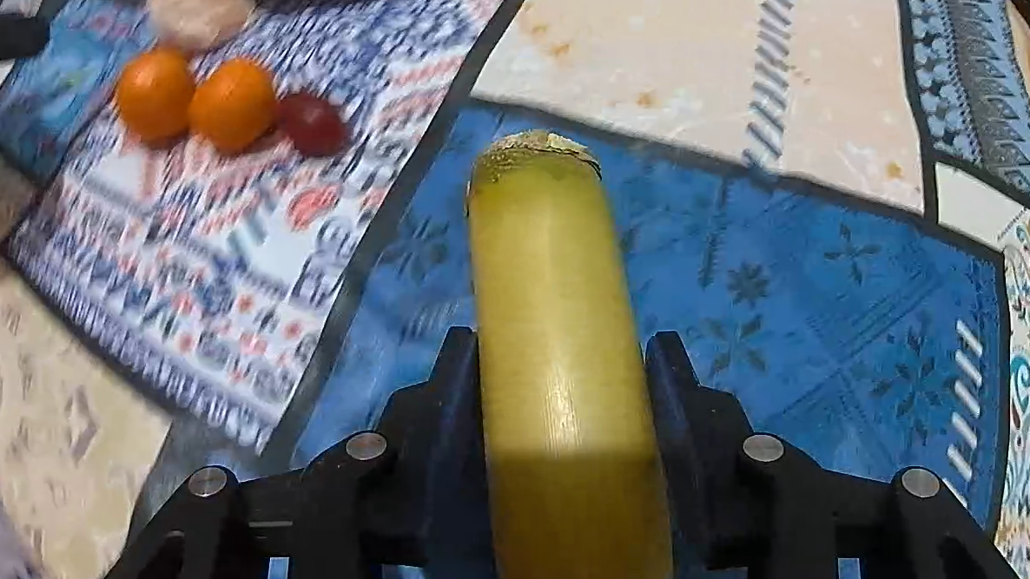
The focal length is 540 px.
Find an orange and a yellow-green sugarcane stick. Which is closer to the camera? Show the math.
Orange: pixel (234, 105), depth: about 15.2 cm
Yellow-green sugarcane stick: pixel (576, 485), depth: about 8.7 cm
Comparison: 8.7 < 15.2
Answer: yellow-green sugarcane stick
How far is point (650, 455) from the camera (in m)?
0.095
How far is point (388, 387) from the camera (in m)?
0.130
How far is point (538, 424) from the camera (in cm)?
9.4
